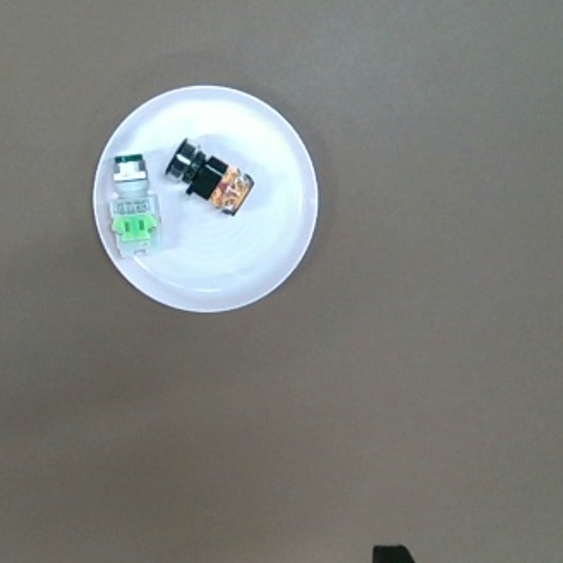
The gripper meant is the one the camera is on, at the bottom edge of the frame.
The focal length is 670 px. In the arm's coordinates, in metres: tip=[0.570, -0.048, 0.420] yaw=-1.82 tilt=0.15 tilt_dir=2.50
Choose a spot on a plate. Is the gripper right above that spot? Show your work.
Plate: pixel (218, 263)
Spot straight below the gripper: (230, 265)
Error right in the picture ≈ -0.010 m
Error up in the picture ≈ 0.002 m
Picture right, in the arm's axes = (cos(yaw), sin(yaw)) = (cos(-1.82), sin(-1.82)) = (-0.247, -0.969)
Picture up, in the arm's axes = (-sin(yaw), cos(yaw)) = (0.969, -0.247)
Move = error right * picture right + error up * picture up = -0.010 * (-0.247, -0.969) + 0.002 * (0.969, -0.247) = (0.004, 0.009) m
New position = tip + move = (0.570, -0.048) + (0.004, 0.009) = (0.574, -0.039) m
Length of the move = sqrt(0.004^2 + 0.009^2) = 0.010 m
Lined up (within 0.02 m)? 0.010 < 0.02, so yes
